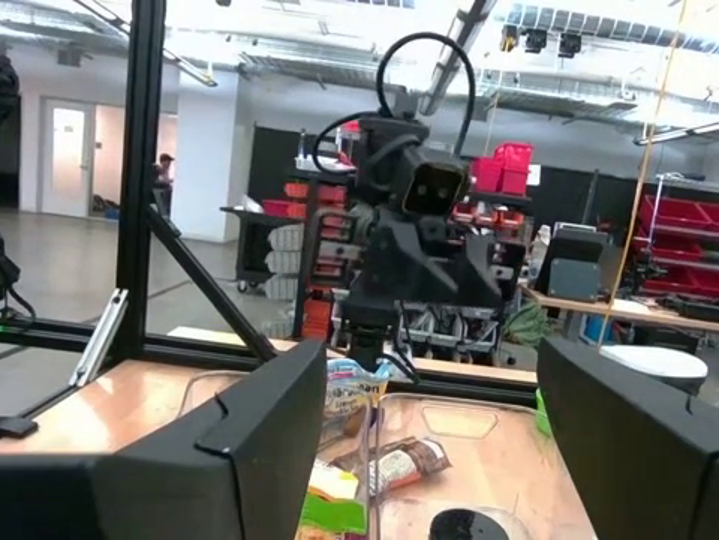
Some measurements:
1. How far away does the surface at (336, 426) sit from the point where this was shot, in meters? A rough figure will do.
Approximately 0.59 m.
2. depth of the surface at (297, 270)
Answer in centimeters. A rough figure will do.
It's roughly 292 cm from the lens.
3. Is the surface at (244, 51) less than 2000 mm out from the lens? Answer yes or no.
No
